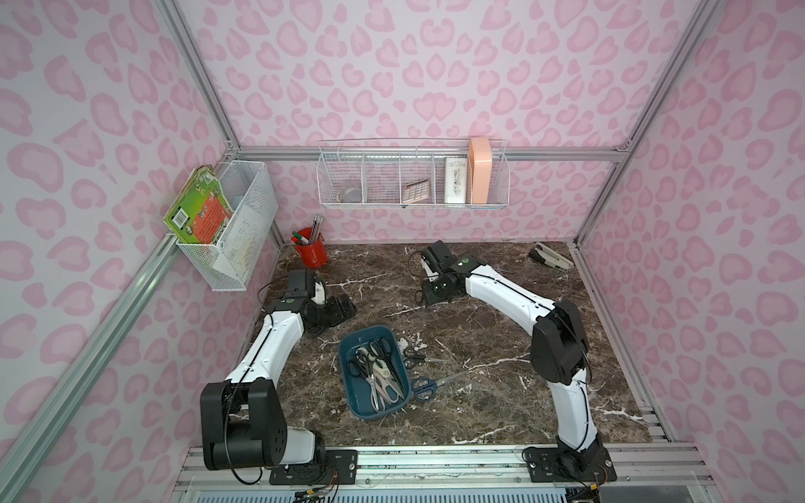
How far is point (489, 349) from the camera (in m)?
0.945
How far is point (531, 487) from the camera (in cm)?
72.6
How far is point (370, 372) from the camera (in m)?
0.875
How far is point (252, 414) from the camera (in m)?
0.425
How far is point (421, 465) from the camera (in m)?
0.766
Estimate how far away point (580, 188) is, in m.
1.096
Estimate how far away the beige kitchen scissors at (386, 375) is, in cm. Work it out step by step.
Edge pixels: (368, 353), (405, 397)
Actual size ≈ 15.9 cm
Apparent size = √((405 - 368)² + (397 - 353)²) = 57 px
Focal length ≈ 310 px
Distance from the camera = focal length × actual size / apparent size = 310 × 15.9 / 57 = 86.5 cm
